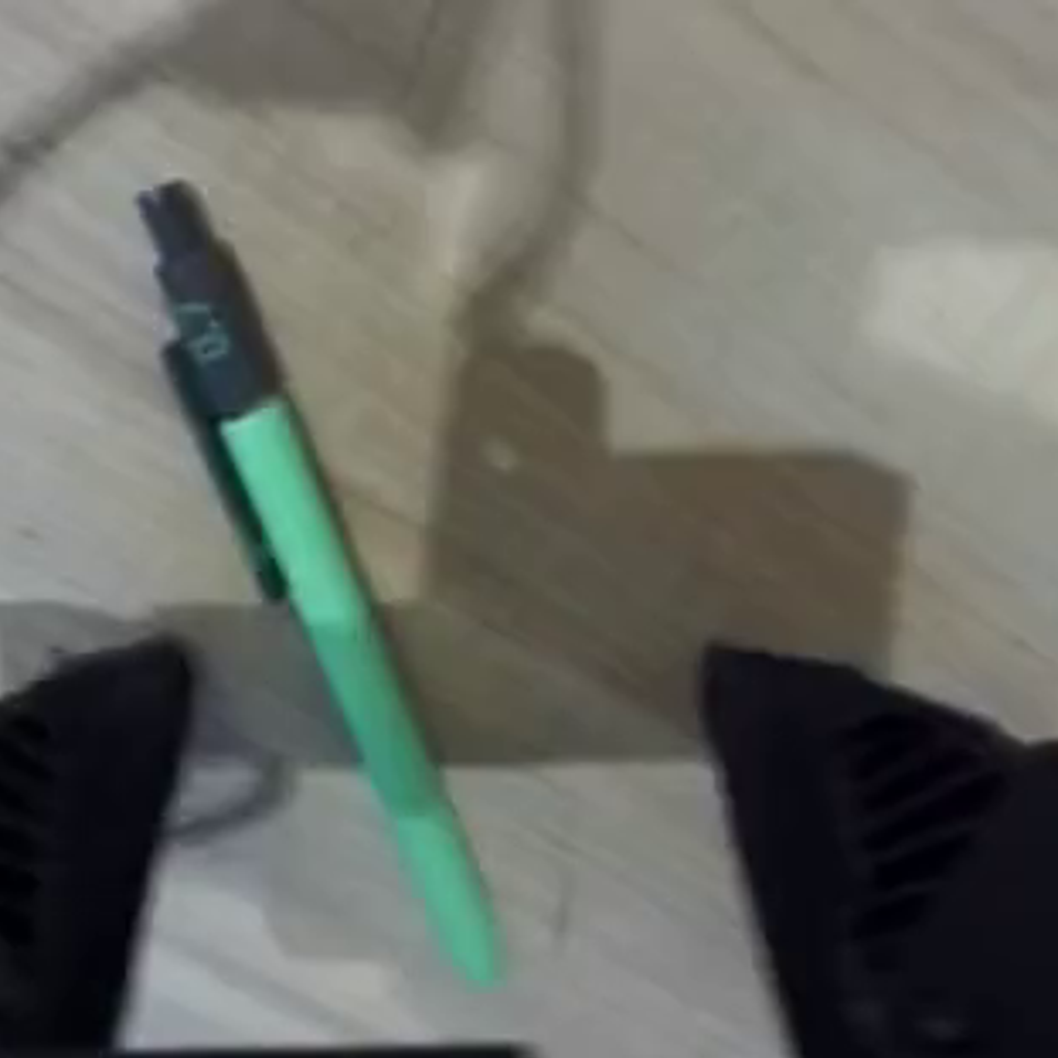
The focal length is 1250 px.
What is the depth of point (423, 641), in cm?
20.6
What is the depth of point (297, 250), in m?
0.181
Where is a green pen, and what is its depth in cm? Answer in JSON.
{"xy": [226, 372], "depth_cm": 17.9}
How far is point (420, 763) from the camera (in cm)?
21.1
